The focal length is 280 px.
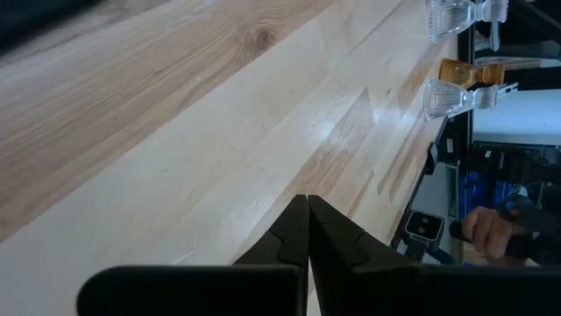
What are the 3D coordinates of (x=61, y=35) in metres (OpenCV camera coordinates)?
(-0.080, -0.045, 0.102)

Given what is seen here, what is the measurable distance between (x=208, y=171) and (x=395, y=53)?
0.997 feet

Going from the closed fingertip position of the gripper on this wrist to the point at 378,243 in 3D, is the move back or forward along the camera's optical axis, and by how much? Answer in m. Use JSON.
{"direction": "back", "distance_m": 0.042}

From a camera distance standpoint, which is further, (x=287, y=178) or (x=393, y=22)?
(x=393, y=22)

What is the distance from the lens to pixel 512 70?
1.970ft

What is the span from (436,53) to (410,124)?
17.3cm

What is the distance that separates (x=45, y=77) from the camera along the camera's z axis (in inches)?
3.92

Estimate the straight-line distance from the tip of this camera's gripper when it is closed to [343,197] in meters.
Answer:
0.181

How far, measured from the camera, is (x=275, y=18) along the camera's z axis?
0.605ft

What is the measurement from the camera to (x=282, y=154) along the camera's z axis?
0.203m

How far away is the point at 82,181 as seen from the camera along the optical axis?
0.111 m

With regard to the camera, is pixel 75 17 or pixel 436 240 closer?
pixel 75 17

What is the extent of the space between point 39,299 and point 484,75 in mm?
648

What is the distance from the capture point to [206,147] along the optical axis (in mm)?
154

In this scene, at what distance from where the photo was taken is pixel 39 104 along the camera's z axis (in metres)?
0.099

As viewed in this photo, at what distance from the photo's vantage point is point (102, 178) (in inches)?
4.60

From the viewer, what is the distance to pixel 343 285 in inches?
2.48

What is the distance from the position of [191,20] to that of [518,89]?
73.8 cm

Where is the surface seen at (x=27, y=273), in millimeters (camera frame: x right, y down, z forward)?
(-92, 41, 101)

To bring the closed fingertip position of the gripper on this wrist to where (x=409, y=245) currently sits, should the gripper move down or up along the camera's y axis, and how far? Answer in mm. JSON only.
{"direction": "down", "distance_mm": 106}

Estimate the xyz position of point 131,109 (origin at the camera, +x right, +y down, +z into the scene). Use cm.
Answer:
(-6.6, -2.2, 12.2)

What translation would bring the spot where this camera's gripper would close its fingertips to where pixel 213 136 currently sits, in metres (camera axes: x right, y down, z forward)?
(-0.048, -0.032, 0.047)

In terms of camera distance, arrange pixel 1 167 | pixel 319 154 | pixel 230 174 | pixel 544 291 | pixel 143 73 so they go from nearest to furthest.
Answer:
pixel 544 291 → pixel 1 167 → pixel 143 73 → pixel 230 174 → pixel 319 154

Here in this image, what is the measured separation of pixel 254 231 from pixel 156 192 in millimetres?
75

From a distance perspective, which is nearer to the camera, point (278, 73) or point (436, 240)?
point (278, 73)

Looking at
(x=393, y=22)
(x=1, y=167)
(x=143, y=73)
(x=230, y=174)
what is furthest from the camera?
(x=393, y=22)

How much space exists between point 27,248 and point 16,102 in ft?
0.169
